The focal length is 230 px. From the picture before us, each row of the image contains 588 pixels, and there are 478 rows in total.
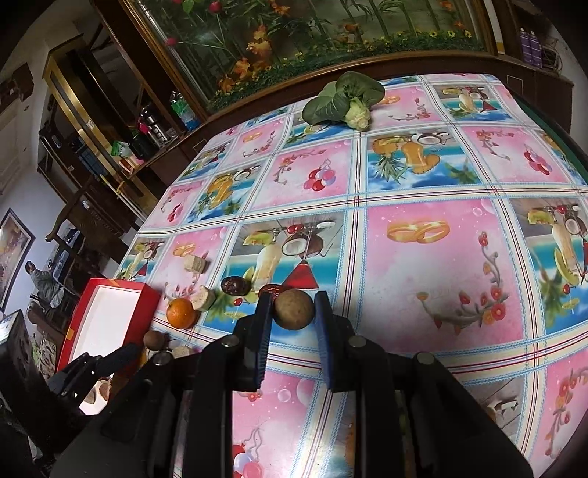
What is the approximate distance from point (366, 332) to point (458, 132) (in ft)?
0.915

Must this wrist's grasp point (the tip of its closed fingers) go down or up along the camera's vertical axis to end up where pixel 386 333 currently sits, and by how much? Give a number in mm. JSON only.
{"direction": "down", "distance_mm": 22}

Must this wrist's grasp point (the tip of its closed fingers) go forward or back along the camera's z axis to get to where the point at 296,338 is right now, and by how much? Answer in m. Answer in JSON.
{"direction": "forward", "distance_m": 0.024}

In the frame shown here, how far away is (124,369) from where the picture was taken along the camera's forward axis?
17.3 centimetres

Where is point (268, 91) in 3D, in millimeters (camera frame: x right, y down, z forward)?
(-122, -809, 1010)

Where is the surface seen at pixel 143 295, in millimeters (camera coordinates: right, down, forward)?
(-183, 65, 230)

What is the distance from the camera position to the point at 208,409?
4.6cm

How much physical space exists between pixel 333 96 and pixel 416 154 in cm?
16.2

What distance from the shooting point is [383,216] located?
18.7 centimetres

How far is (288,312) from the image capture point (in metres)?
0.112

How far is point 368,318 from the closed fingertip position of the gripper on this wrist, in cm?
5.5

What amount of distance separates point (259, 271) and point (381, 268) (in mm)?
111

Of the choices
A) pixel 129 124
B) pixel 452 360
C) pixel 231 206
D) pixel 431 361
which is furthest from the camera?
pixel 129 124

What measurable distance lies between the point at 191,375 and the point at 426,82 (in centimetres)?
50.9

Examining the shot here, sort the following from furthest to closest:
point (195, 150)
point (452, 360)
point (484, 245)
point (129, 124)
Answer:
point (129, 124) > point (195, 150) > point (484, 245) > point (452, 360)

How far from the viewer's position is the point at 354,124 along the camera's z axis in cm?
29.1

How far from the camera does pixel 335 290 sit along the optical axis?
0.165 meters

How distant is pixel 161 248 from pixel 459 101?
0.571 m

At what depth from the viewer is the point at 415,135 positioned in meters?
0.241

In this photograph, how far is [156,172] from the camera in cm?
148.7

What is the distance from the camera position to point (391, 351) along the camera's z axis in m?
0.120

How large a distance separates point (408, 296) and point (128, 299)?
36.5cm

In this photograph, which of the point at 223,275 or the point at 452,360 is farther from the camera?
the point at 223,275

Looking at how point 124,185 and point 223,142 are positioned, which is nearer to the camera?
point 223,142

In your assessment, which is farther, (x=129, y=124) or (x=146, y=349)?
(x=129, y=124)

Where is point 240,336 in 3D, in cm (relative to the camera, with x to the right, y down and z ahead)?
(-2.0, 3.7, 8.3)

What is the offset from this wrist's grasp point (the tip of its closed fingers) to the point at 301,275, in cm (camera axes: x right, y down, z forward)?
(0.7, -0.9, 5.8)
